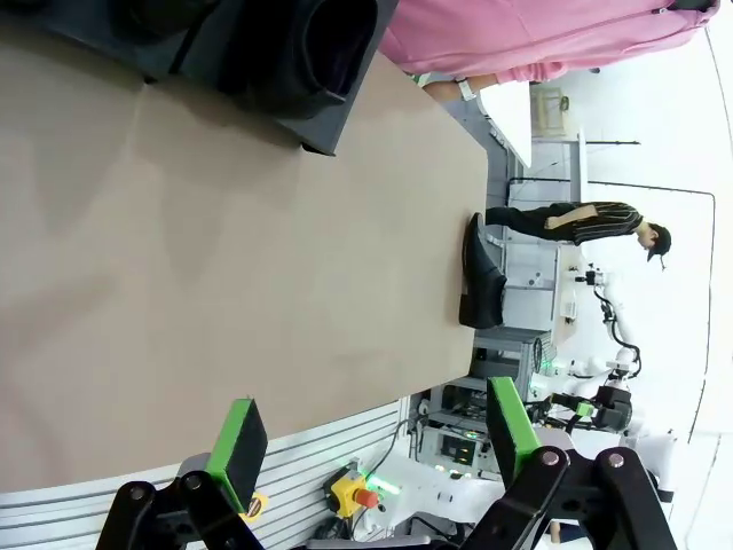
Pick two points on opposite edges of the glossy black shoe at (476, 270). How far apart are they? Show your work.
Real size ≈ 8.9 cm
Edge pixels: (462, 270), (500, 272)
Size in pixels = √((500 - 462)² + (272 - 270)²) = 38 px
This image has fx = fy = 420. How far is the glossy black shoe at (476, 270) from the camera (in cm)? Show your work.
Distance from the camera = focal length × real size / size in pixels = 420 × 8.9 / 38 = 98.4 cm
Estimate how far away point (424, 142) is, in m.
0.759
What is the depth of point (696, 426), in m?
2.932
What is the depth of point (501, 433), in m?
0.121
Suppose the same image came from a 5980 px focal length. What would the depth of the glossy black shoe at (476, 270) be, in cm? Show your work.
Distance from the camera = focal length × real size / size in pixels = 5980 × 8.9 / 38 = 1400.6 cm
